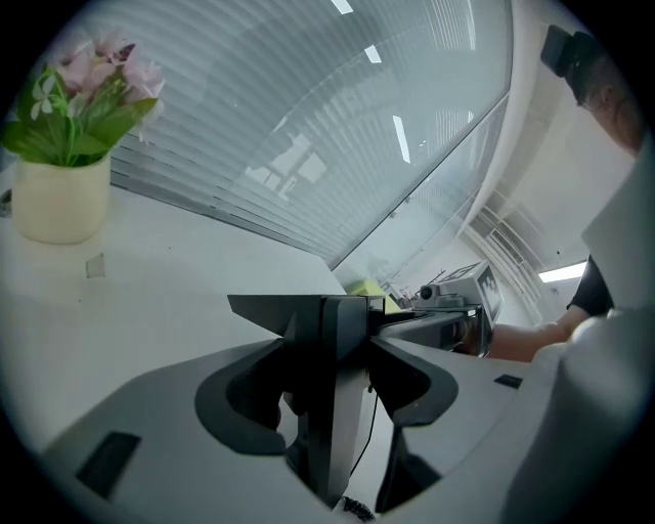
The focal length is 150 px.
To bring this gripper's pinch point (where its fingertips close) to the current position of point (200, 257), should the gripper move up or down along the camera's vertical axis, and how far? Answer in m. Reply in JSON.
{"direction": "up", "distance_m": 0.060}

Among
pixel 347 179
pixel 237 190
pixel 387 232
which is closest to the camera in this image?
pixel 237 190

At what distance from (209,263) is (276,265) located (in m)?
0.15

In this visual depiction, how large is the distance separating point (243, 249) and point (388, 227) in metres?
0.64

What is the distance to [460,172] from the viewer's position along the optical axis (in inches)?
27.52

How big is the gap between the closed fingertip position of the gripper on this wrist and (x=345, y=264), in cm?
66.3

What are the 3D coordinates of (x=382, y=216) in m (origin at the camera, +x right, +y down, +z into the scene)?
(0.234, -0.196, 0.631)

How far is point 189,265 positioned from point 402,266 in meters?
1.86

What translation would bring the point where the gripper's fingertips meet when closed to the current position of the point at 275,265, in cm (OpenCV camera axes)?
(-12.7, -4.5, 23.0)

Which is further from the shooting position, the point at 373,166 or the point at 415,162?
the point at 415,162

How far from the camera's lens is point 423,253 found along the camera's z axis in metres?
1.84

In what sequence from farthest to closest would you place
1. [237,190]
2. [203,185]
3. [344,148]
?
[344,148] > [237,190] > [203,185]

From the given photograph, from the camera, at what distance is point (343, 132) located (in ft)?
0.97

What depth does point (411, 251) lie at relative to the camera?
1.36m

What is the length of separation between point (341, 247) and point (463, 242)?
3773mm

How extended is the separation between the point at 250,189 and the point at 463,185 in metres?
1.41

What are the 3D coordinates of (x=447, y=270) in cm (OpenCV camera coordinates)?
(265.3, 19.7, 292.1)

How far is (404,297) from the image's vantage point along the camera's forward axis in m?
1.86

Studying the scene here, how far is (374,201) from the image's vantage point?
1.765 ft

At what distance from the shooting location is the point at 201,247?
0.21 meters

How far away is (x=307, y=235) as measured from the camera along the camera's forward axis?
0.51 meters

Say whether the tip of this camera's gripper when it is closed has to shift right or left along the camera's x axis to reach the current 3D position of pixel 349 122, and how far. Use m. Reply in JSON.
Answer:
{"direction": "right", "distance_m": 0.041}

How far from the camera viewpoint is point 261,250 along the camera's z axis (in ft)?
1.09

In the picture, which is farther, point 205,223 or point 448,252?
point 448,252

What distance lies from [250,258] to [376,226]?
0.53 m

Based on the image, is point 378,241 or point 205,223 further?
point 378,241

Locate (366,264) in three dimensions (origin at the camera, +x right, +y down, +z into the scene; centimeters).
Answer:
(24.3, 1.7, 94.7)
